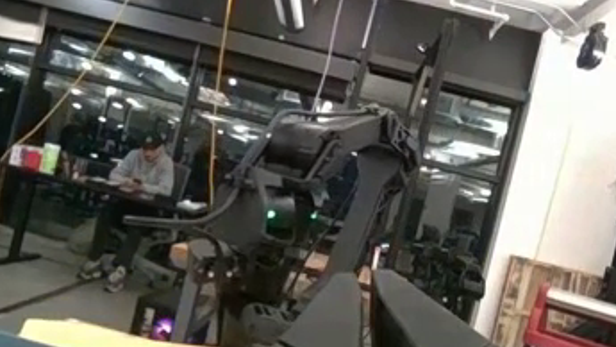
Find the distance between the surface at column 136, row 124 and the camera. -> 184.0 in from the camera.
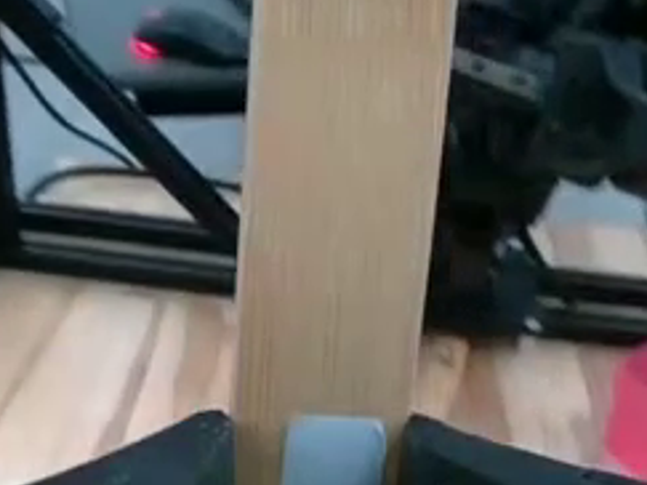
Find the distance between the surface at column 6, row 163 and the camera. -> 24.5 in from the camera.
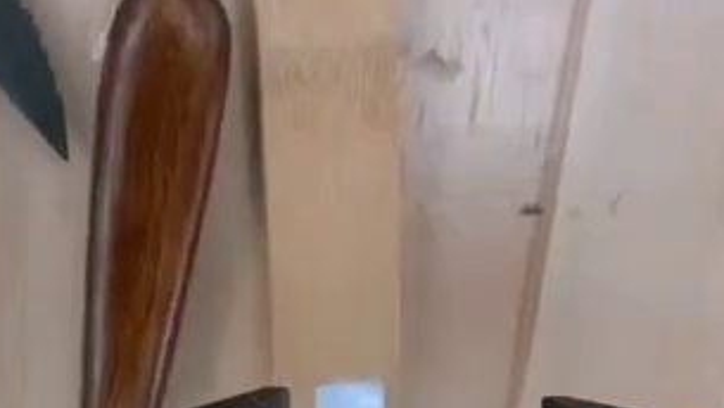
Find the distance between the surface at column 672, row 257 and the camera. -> 5.5 in from the camera.
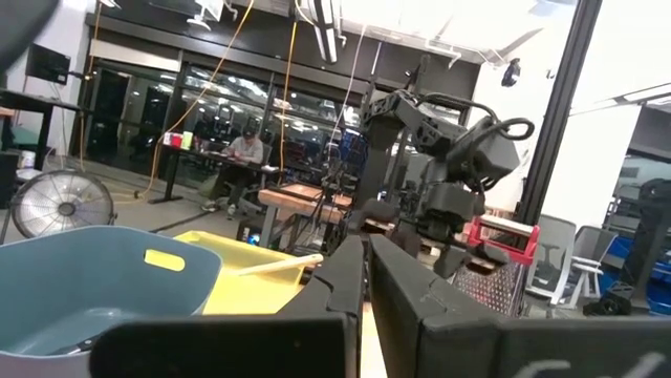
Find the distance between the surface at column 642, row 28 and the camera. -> 120.8 in from the camera.
